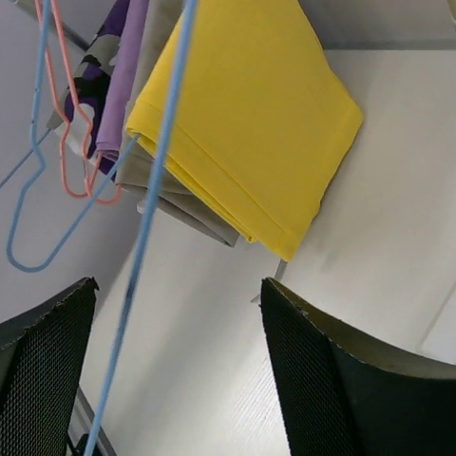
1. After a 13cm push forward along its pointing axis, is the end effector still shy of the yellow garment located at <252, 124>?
yes
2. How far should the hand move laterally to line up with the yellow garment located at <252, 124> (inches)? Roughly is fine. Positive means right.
+3
